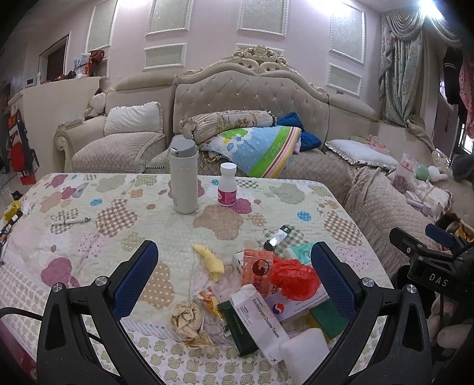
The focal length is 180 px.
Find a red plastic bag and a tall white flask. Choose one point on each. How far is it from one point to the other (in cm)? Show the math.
Red plastic bag: pixel (298, 281), depth ≈ 20.3 cm
Tall white flask: pixel (183, 150), depth ≈ 35.4 cm
Offset in the image plane ≈ 27.2 cm
Depth offset = 35.4 - 20.3 = 15.1 cm
Straight-line distance = sqrt(offset in the image plane^2 + depth offset^2) = sqrt(27.2^2 + 15.1^2) = 31.1 cm
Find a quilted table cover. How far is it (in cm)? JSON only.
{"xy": [129, 209], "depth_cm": 42.7}
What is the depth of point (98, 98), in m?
1.32
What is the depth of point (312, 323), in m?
0.21
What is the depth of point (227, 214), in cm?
45.3
